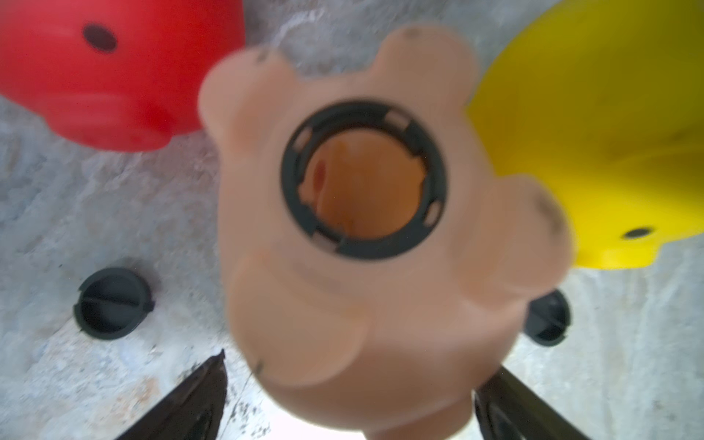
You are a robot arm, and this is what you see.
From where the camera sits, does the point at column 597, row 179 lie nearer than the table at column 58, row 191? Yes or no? Yes
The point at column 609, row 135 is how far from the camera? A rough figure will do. 9 cm
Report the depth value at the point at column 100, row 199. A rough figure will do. 14 cm
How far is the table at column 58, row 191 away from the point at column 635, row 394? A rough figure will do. 39 cm
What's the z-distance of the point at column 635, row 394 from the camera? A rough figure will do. 17 cm
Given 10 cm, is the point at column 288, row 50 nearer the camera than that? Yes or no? No
